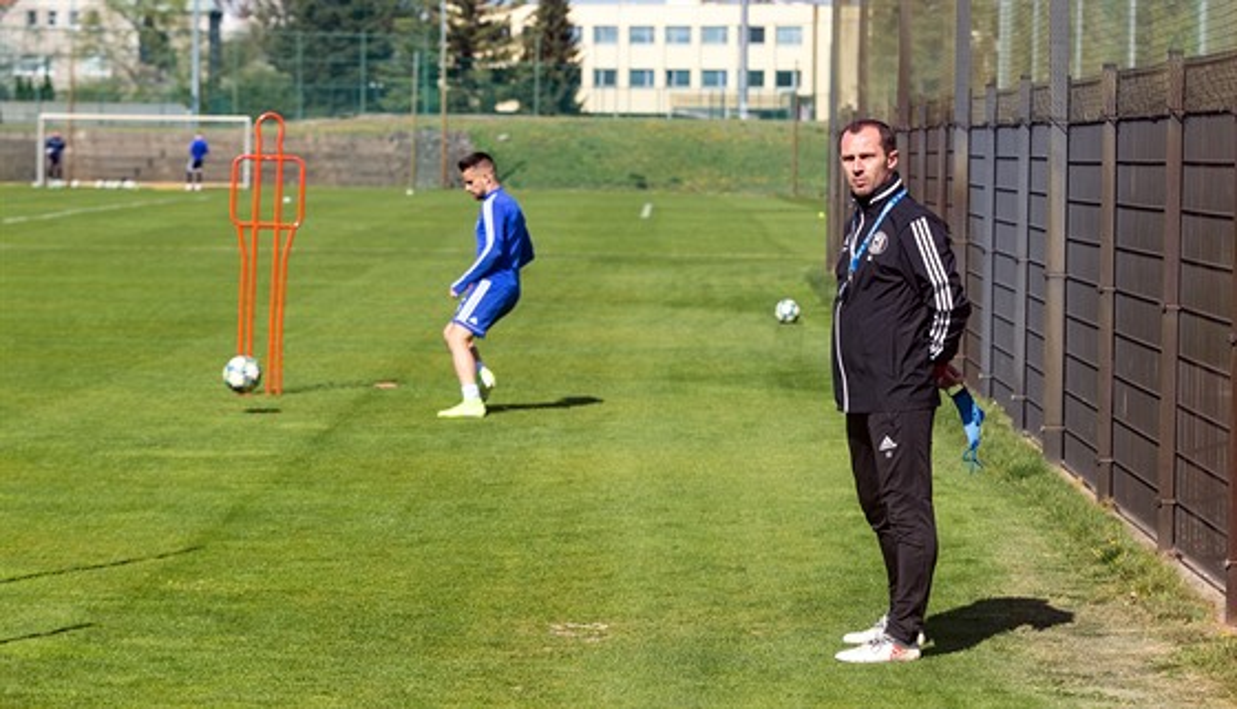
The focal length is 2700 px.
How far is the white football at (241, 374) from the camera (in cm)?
2014.1
